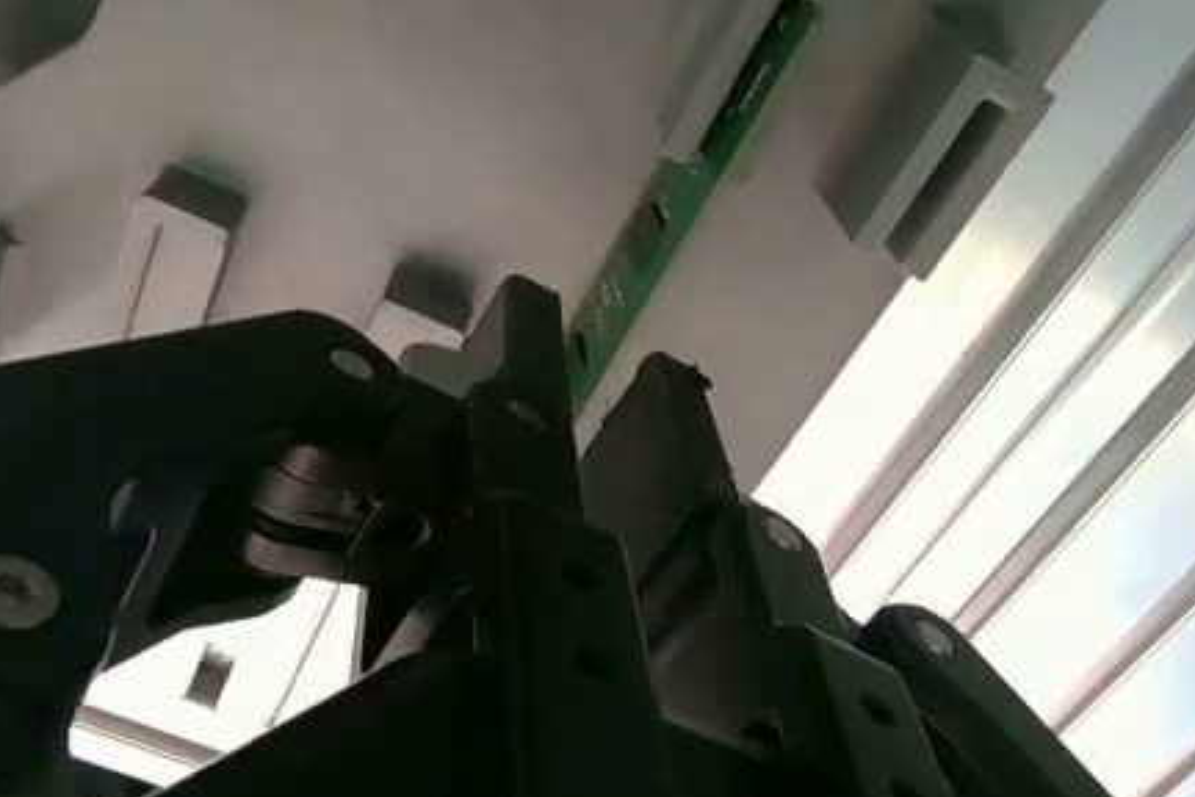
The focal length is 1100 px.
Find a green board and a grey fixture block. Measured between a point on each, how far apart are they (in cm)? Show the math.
Green board: at (679, 189), depth ≈ 18.8 cm
Grey fixture block: at (955, 114), depth ≈ 17.1 cm
Offset in the image plane ≈ 4.2 cm
Depth offset = 18.8 - 17.1 = 1.7 cm
Distance = sqrt(offset in the image plane^2 + depth offset^2) = sqrt(4.2^2 + 1.7^2) = 4.5 cm
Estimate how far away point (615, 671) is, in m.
0.084
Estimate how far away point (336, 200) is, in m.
0.206
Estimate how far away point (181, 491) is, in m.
0.093
